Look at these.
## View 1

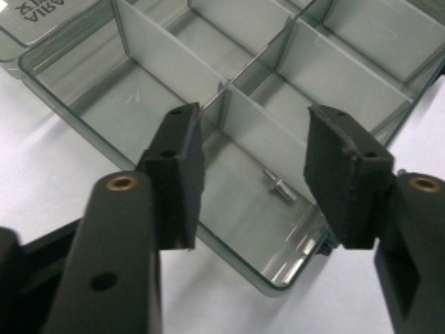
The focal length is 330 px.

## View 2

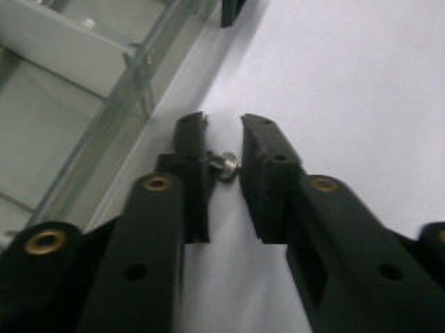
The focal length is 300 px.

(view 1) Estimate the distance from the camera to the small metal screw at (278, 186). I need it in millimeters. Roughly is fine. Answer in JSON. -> {"answer_mm": 161}
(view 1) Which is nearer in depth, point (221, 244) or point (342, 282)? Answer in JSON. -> {"answer": "point (221, 244)"}
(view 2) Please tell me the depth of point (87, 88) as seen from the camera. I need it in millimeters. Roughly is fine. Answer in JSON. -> {"answer_mm": 108}
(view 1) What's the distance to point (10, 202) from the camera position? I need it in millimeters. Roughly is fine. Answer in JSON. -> {"answer_mm": 150}
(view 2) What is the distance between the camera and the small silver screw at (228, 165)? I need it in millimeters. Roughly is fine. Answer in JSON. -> {"answer_mm": 103}
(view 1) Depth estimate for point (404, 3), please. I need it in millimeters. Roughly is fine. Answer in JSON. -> {"answer_mm": 155}
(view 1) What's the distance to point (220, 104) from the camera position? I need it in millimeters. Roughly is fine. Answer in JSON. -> {"answer_mm": 139}
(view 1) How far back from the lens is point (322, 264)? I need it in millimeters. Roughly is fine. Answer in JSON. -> {"answer_mm": 153}
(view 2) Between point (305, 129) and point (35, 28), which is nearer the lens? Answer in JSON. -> {"answer": "point (35, 28)"}
